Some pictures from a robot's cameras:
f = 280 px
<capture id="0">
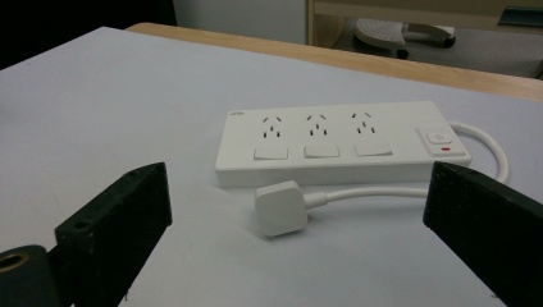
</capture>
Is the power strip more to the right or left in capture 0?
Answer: Right
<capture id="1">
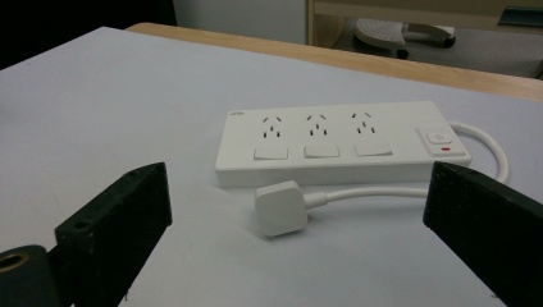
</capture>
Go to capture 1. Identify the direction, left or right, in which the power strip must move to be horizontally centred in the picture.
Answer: Left
